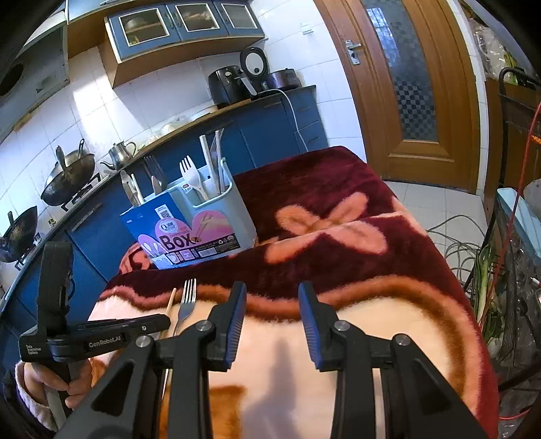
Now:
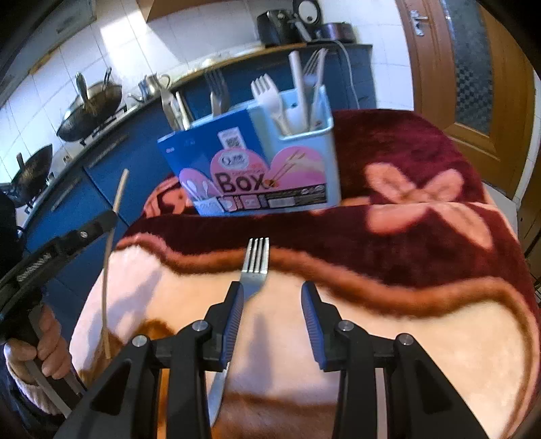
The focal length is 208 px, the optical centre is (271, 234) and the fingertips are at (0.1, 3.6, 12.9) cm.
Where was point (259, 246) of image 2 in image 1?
[190, 285]
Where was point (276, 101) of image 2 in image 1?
[196, 176]
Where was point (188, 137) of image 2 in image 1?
[139, 212]
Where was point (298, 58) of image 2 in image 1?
[205, 139]
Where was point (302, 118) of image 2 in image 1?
[214, 186]
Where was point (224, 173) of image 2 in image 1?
[165, 235]
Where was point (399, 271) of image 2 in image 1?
[285, 288]
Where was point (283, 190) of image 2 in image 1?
[205, 243]
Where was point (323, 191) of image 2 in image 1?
[234, 239]
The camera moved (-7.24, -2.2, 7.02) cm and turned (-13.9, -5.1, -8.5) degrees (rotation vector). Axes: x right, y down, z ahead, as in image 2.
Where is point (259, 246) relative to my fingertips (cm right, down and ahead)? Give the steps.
Same point in image 1: (190, 285)
Lens distortion: too large to triangulate
Depth ~ 19.0 cm
Right of the camera = (x - centre x) * depth / focal length = (259 - 271) * 19.0 / 208 = -1.1 cm
Down from the camera = (y - centre y) * depth / focal length = (246 - 234) * 19.0 / 208 = 1.1 cm
From the fingertips = (right, down, depth) - fingertips = (-1.1, 1.1, 19.0) - (0.1, 3.6, 12.9) = (-1.2, -2.5, 6.1) cm
Between the fingers? no
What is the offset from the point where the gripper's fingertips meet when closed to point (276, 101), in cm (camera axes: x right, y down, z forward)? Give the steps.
Same point in image 1: (196, 176)
Lens distortion: too large to triangulate
Depth ~ 18.8 cm
Right of the camera ~ 0.6 cm
Down from the camera ~ -14.2 cm
From the fingertips = (right, down, depth) - fingertips = (0.6, -14.2, 18.8) - (0.1, 3.6, 12.9) = (0.5, -17.8, 5.9) cm
Between the fingers? no
